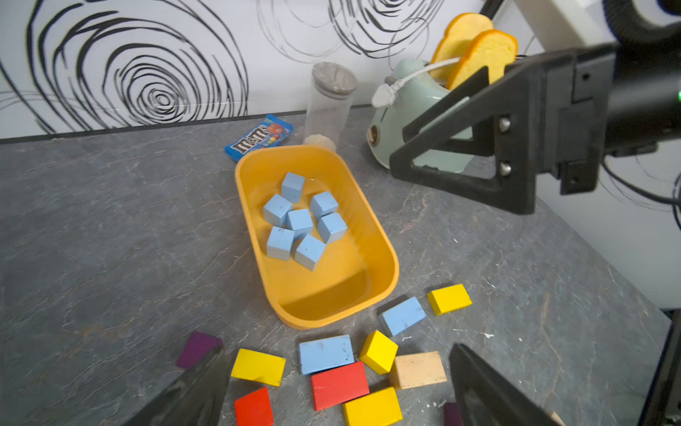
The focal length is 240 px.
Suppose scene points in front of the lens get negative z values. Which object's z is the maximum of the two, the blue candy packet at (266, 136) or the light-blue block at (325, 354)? The light-blue block
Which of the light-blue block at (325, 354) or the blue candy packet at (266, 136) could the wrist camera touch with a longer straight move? The blue candy packet
